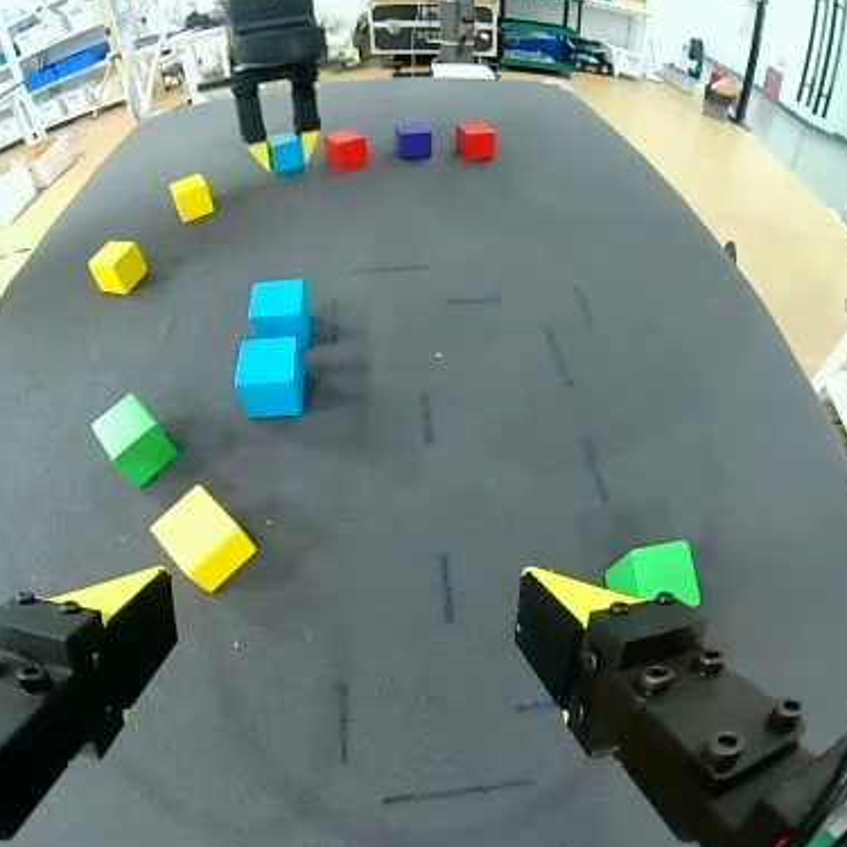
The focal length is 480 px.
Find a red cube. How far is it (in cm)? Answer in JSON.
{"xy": [475, 136], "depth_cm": 39.4}
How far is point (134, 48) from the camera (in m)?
1.49
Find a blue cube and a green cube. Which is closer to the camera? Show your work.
Blue cube: at (269, 362), depth ≈ 23.5 cm
Green cube: at (134, 441), depth ≈ 21.3 cm
Depths: 21.3 < 23.5
Answer: green cube
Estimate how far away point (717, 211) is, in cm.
169.5
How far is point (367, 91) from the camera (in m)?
0.56
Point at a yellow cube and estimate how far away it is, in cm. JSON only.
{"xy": [199, 536], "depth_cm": 18.3}
